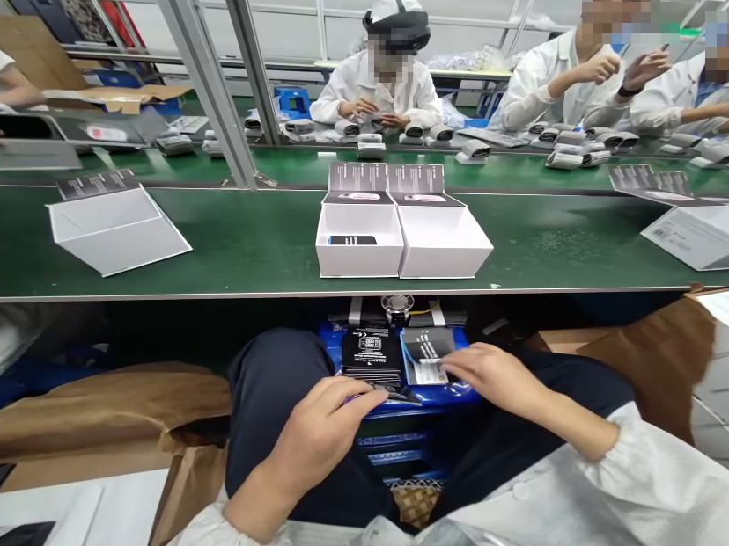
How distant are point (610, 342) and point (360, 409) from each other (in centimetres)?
51.1

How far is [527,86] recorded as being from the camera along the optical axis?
949 millimetres

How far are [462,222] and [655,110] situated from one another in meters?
1.416

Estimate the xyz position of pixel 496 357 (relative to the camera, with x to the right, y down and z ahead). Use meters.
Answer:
(0.161, 0.136, 0.336)

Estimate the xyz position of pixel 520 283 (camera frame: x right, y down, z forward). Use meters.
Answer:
(0.245, 0.020, 0.418)

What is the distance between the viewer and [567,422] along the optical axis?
0.934ft

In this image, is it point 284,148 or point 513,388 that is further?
point 284,148

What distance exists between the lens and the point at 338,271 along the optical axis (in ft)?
1.314

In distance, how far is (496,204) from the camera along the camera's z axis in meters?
1.289

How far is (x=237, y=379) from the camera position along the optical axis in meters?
0.403

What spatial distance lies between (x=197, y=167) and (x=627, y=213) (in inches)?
44.33

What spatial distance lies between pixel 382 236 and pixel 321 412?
1.099 ft

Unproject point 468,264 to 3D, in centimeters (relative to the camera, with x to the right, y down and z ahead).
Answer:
(14.8, -1.6, 38.0)

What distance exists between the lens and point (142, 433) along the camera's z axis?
0.398 m

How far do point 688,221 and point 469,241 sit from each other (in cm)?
45.6

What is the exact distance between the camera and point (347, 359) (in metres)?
0.443

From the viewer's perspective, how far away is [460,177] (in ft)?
2.584

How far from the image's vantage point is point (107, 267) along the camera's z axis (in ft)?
1.344

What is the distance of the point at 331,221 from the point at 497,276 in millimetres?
294
